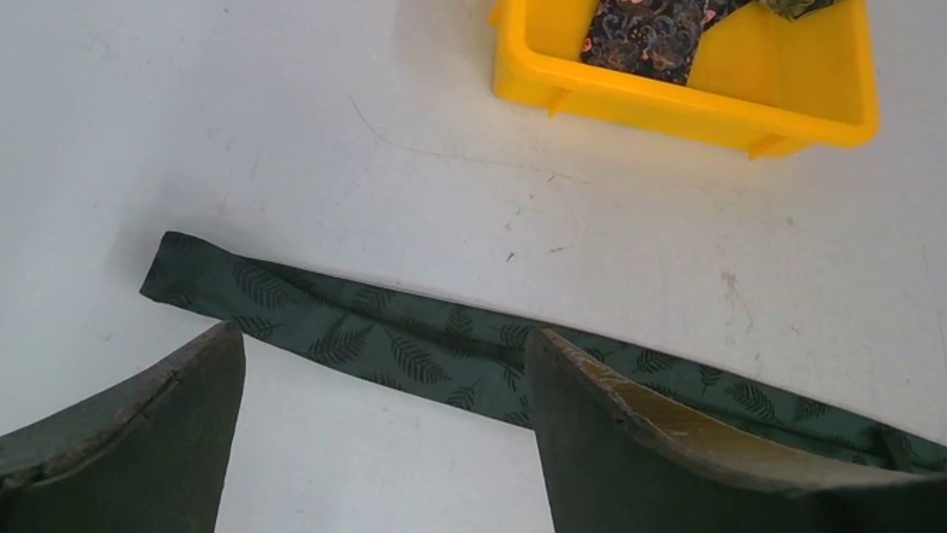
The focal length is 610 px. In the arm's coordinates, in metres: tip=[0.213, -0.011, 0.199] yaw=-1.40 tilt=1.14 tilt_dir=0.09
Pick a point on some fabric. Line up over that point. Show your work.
Fabric: pixel (435, 348)
Where the gripper would land: (320, 389)
Gap right in the image ≈ 0.064 m
Gap up in the image ≈ 0.022 m
Image right, in the arm's axes = (cos(yaw), sin(yaw)) = (cos(-1.40), sin(-1.40)) = (0.170, -0.985)
Image up, in the arm's axes = (-sin(yaw), cos(yaw)) = (0.985, 0.170)
Move = gap right * image right + gap up * image up = 0.064 * (0.170, -0.985) + 0.022 * (0.985, 0.170) = (0.033, -0.059) m
Target = tip + move = (0.213, -0.011) + (0.033, -0.059) = (0.246, -0.070) m
Distance to move = sqrt(0.033^2 + (-0.059)^2) = 0.068 m
Lined up before moving (within 0.02 m)? 0.068 >= 0.02, so no
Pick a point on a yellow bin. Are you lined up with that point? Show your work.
Yellow bin: pixel (771, 64)
Where the gripper would land: (320, 389)
Gap right in the image ≈ 0.322 m
Gap up in the image ≈ 0.234 m
Image right, in the arm's axes = (cos(yaw), sin(yaw)) = (cos(-1.40), sin(-1.40)) = (0.170, -0.985)
Image up, in the arm's axes = (-sin(yaw), cos(yaw)) = (0.985, 0.170)
Move = gap right * image right + gap up * image up = 0.322 * (0.170, -0.985) + 0.234 * (0.985, 0.170) = (0.285, -0.277) m
Target = tip + move = (0.213, -0.011) + (0.285, -0.277) = (0.498, -0.288) m
Distance to move = sqrt(0.285^2 + (-0.277)^2) = 0.397 m
Lined up (within 0.02 m)? 0.397 >= 0.02, so no
